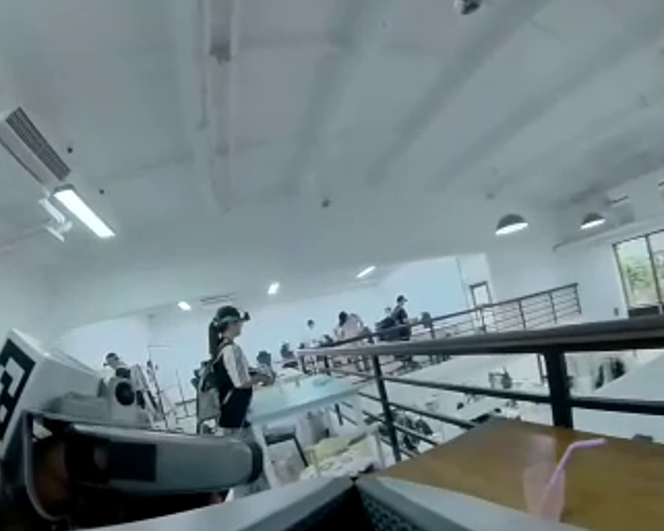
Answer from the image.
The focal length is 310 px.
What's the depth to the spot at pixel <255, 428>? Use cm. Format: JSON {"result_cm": 188.4}
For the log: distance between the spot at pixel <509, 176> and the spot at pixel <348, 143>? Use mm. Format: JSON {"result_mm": 3344}
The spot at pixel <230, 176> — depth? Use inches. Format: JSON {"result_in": 160.2}
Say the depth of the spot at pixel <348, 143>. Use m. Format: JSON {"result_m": 4.364}
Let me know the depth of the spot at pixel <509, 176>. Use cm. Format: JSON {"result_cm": 549.7}
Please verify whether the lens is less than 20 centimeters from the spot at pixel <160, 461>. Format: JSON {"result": true}
